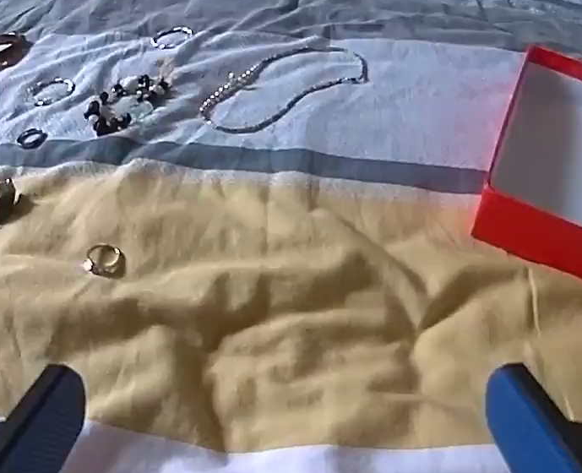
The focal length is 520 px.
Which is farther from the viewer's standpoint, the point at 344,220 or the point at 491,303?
the point at 344,220

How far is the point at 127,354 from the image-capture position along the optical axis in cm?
22.1

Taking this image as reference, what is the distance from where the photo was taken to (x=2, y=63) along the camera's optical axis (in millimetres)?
418

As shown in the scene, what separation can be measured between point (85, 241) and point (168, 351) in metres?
0.09

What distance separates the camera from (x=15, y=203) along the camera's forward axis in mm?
287

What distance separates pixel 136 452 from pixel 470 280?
18.3 centimetres

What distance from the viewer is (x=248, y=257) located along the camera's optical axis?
0.27 meters

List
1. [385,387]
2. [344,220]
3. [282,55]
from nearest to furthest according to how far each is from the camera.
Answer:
[385,387] → [344,220] → [282,55]

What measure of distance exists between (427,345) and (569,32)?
1.608ft

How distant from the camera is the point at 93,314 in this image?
22.9 centimetres

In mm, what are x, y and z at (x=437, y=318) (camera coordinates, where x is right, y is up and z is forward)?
(73, -41, 251)

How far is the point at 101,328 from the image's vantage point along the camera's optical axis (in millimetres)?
227

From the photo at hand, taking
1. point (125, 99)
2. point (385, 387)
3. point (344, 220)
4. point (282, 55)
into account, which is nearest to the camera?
point (385, 387)

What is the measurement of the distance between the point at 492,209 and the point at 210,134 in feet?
0.62

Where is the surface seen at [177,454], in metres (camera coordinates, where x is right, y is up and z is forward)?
(-0.046, -0.089, 0.196)

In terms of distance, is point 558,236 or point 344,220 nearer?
point 558,236

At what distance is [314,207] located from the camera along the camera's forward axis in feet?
0.97

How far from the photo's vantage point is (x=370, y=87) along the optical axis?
1.304 ft

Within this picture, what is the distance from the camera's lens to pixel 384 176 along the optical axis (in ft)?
1.05

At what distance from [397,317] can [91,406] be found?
14.8cm

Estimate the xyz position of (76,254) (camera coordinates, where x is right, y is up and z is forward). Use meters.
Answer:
(-0.115, -0.010, 0.262)

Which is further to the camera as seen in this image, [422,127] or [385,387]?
[422,127]

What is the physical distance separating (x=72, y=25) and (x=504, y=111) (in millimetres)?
425
